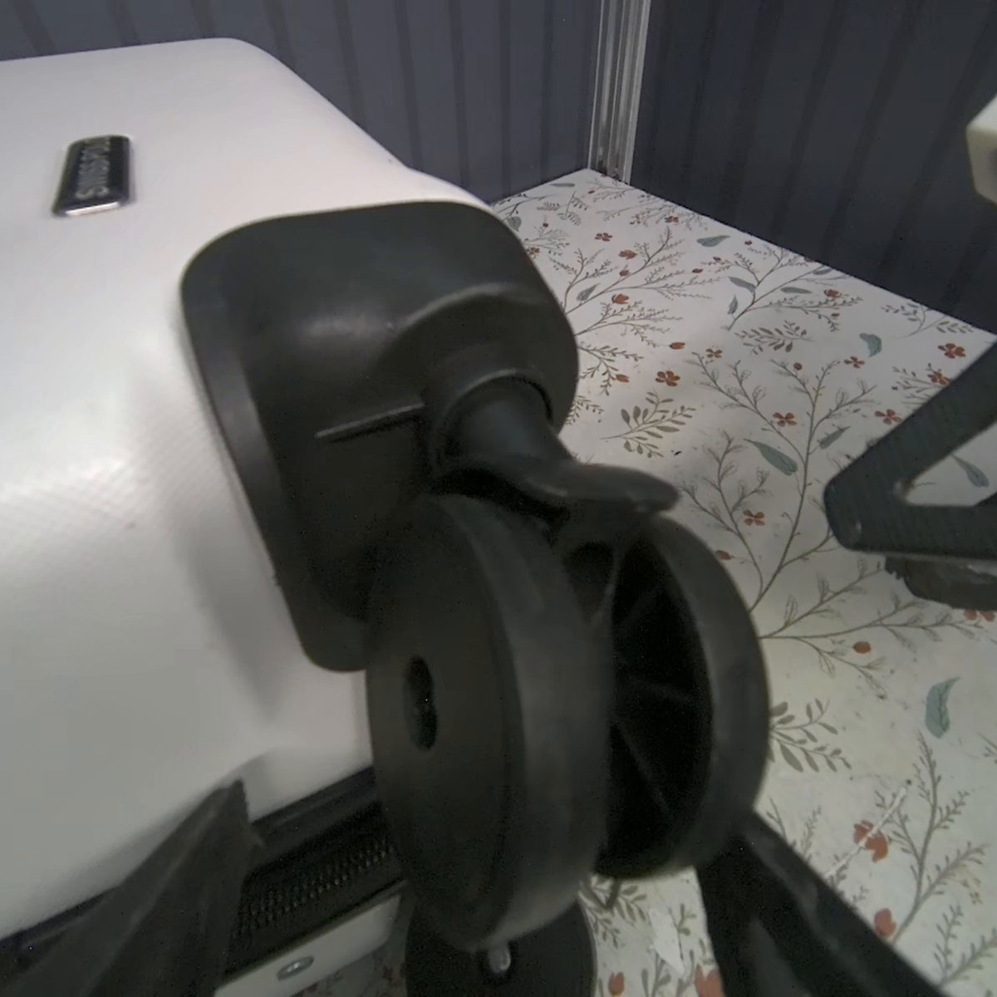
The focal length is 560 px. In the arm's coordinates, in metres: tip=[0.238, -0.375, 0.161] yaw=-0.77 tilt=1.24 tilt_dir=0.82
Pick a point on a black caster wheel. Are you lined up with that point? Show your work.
Black caster wheel: at (541, 964)
Where the gripper would land, going straight down: (484, 936)
Error right in the picture ≈ 0.016 m
Error up in the picture ≈ -0.007 m
Picture right, in the arm's axes = (cos(yaw), sin(yaw)) = (cos(-0.77), sin(-0.77)) = (0.718, -0.696)
Picture up, in the arm's axes = (-sin(yaw), cos(yaw)) = (0.696, 0.718)
Move = error right * picture right + error up * picture up = 0.016 * (0.718, -0.696) + (-0.007) * (0.696, 0.718) = (0.007, -0.016) m
Goal = tip + move = (0.238, -0.375) + (0.007, -0.016) = (0.245, -0.391) m
Length of the move = sqrt(0.007^2 + (-0.016)^2) = 0.017 m
Lined up (within 0.02 m)? 0.017 < 0.02, so yes
